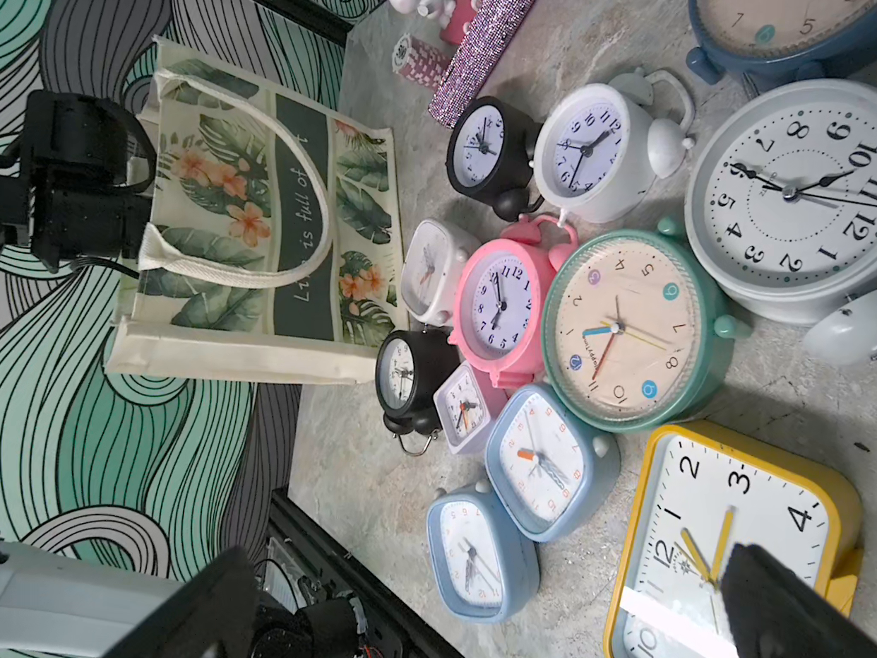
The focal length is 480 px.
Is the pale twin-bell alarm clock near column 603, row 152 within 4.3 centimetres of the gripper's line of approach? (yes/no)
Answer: No.
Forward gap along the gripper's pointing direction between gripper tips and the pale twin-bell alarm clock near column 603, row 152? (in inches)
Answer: Around 11.4 inches to go.
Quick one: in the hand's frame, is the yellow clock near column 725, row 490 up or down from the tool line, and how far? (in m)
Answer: Shift 0.116 metres down.
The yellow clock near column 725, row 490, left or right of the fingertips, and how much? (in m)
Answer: Maybe 0.133 metres to the right.
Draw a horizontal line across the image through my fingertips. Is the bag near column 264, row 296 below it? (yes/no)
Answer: No.
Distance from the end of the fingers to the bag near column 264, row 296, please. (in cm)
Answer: 42.4 centimetres in a straight line.
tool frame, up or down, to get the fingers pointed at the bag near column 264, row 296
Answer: Move the gripper down.
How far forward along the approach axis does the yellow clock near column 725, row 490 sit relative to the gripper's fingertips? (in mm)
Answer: About 130 millimetres.
